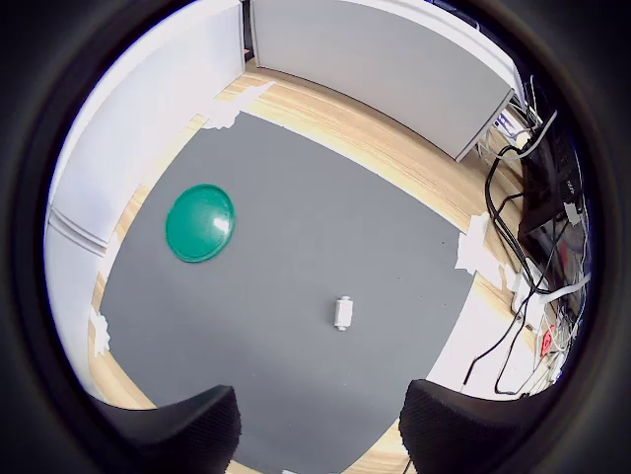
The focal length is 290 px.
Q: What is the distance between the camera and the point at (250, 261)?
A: Maybe 26.7cm.
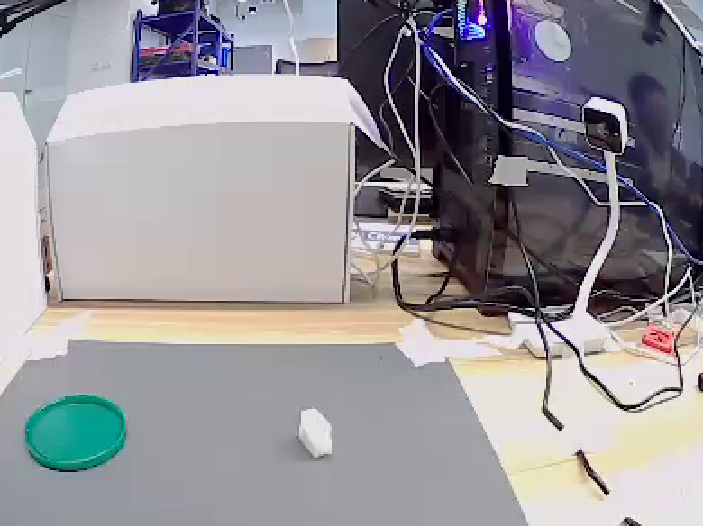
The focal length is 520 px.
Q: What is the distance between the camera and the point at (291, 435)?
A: Maybe 33.2cm.
